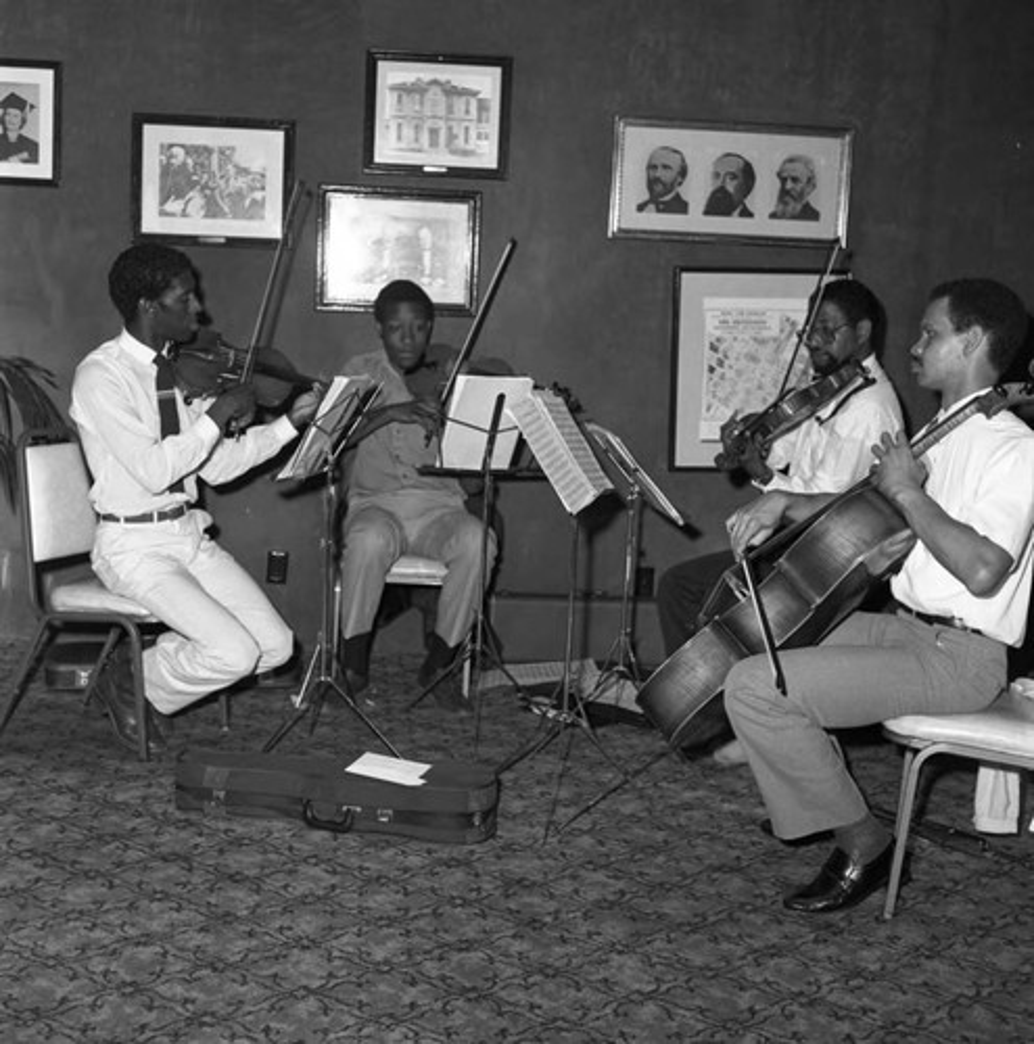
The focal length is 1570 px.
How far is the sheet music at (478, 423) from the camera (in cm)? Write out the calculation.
Opposite edges: (486, 374), (485, 471)
True span ≈ 30.4 cm
Span in pixels = √((486 − 485)² + (471 − 374)²) = 97 px
Depth = focal length × true span ÷ span in pixels = 1570 × 30.4 ÷ 97 = 492.0 cm
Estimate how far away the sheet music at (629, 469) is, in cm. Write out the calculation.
Opposite edges: (592, 423), (678, 528)
True span ≈ 39.1 cm
Span in pixels = √((678 − 592)² + (528 − 423)²) = 136 px
Depth = focal length × true span ÷ span in pixels = 1570 × 39.1 ÷ 136 = 451.4 cm
